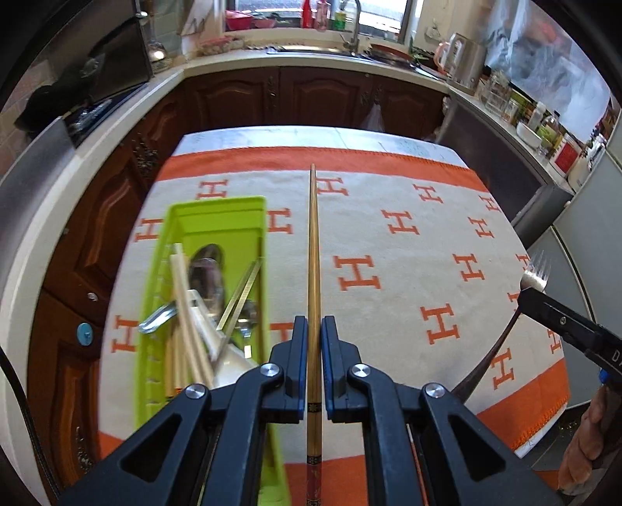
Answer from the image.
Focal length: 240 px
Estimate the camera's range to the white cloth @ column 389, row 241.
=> about 11.7 in
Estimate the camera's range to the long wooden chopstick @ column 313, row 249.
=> about 5.9 in
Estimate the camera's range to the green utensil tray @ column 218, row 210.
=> about 10.2 in
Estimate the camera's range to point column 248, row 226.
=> about 11.0 in
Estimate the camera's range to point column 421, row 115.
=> about 33.3 in
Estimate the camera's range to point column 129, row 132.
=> about 14.1 in
